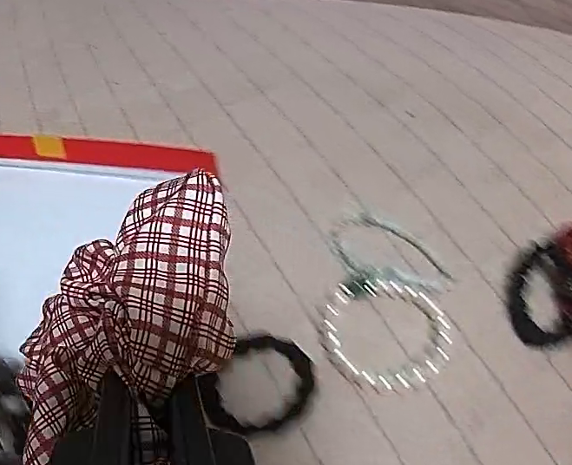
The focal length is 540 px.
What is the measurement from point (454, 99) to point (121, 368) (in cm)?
34.9

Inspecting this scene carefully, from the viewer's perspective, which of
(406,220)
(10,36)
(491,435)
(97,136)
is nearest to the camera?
(491,435)

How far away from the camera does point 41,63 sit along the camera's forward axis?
1.510 ft

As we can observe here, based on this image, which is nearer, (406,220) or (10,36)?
(406,220)

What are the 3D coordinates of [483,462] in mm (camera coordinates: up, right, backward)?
(-105, 101, -227)

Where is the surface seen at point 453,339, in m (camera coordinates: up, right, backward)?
(-0.054, 0.091, -0.270)

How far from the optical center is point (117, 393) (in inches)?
4.12

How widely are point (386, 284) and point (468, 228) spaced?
2.68 inches

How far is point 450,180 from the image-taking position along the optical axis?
0.34 m

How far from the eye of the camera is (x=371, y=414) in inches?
9.72

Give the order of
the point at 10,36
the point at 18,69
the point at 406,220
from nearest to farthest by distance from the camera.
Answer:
the point at 406,220
the point at 18,69
the point at 10,36

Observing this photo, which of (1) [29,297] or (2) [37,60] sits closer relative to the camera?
(1) [29,297]

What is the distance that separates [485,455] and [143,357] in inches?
7.58

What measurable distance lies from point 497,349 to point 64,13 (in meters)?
0.53

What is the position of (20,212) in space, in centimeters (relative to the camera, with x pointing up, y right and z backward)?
(1.5, -17.6, -32.5)

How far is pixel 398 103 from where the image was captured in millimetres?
386

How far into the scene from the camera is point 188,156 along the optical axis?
0.32 m

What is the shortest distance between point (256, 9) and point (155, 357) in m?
0.46

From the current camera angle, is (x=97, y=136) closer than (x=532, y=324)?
No

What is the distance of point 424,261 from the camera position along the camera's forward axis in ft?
0.99

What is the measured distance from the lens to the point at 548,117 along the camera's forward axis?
1.229 feet

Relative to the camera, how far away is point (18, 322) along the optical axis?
0.27m

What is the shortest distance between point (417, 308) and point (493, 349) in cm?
4.8
